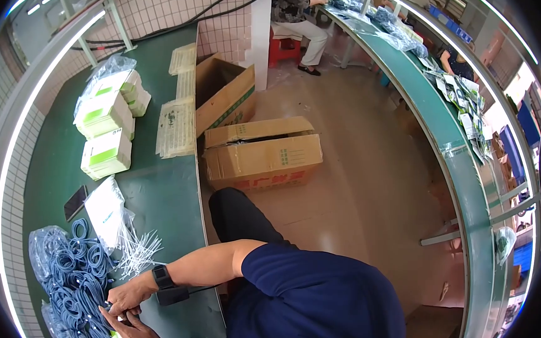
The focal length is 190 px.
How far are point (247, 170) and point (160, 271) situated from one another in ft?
2.249

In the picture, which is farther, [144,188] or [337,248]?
[337,248]

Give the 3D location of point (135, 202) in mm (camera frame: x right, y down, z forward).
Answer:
(-387, 100, 448)

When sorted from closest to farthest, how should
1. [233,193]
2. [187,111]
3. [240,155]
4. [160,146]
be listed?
[160,146] < [187,111] < [233,193] < [240,155]

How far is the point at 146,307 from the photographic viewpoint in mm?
348

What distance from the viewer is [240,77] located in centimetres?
106.4

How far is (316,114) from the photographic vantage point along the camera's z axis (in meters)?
1.601

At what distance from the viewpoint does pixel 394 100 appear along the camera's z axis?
6.051 ft

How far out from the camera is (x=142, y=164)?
495 millimetres

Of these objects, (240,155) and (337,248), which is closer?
(240,155)

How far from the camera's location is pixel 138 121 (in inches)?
21.93

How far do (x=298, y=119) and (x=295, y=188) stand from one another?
475 millimetres

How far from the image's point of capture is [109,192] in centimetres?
43.1

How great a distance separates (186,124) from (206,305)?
0.528 m

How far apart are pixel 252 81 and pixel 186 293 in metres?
1.236

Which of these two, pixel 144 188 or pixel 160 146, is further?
pixel 160 146

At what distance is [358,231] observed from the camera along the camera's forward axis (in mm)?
1199

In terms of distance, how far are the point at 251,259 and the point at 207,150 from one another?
70.5cm

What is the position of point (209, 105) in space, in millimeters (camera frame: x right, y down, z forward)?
(-333, -346, 968)

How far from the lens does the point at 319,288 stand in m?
0.183

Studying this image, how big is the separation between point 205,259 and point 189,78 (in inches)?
25.49

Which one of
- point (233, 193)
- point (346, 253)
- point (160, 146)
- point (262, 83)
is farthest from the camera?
point (262, 83)

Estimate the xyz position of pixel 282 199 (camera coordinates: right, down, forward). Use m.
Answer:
(0.080, 0.207, 1.278)
